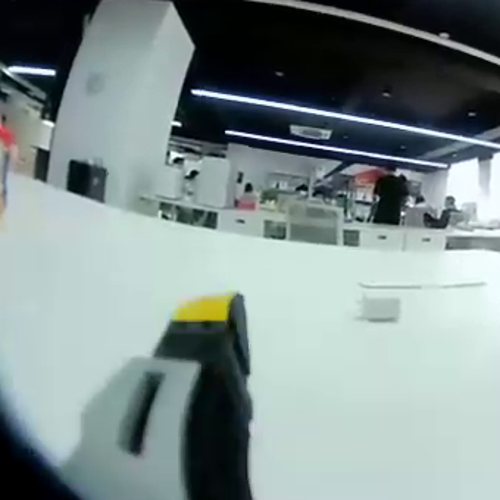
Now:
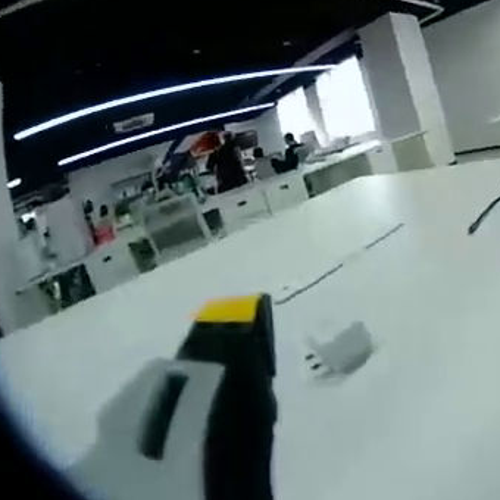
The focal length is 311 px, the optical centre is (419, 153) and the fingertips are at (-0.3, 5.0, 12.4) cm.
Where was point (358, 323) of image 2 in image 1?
[396, 300]
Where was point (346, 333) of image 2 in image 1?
[385, 300]
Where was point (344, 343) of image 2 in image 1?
[381, 305]
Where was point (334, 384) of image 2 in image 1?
[360, 322]
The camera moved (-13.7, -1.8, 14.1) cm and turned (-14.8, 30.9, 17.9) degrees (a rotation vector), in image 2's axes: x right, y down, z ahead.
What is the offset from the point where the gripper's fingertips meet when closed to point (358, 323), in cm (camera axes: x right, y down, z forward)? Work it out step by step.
Same point in image 1: (396, 300)
Lens distortion: too large to triangulate
Depth: about 24.9 cm
Right of the camera: about -5.6 cm
Down from the camera: about 15.5 cm
Offset = (right, down, depth) - fingertips = (-5.6, 15.5, 24.9) - (-0.3, 5.0, 12.4) = (-5.3, 10.5, 12.5) cm
Would the fingertips close on that exact spot? no
